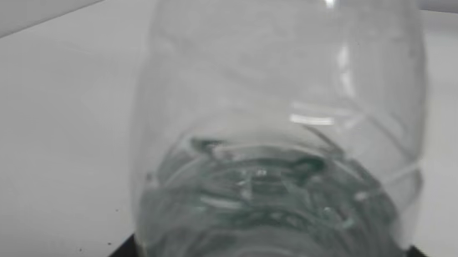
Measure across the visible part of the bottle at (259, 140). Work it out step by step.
Real span ≈ 19.4 cm
Opposite edges: (133, 140), (421, 140)
Span in the image = 421 - 133 = 288 px
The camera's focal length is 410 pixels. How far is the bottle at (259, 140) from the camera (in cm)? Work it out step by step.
Depth = focal length × real span / span in the image = 410 × 19.4 / 288 = 27.6 cm
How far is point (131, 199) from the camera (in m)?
0.22
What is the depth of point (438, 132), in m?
0.29
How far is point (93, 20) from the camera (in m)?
0.50
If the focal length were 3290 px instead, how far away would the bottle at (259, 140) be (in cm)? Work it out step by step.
Depth = focal length × real span / span in the image = 3290 × 19.4 / 288 = 221.6 cm
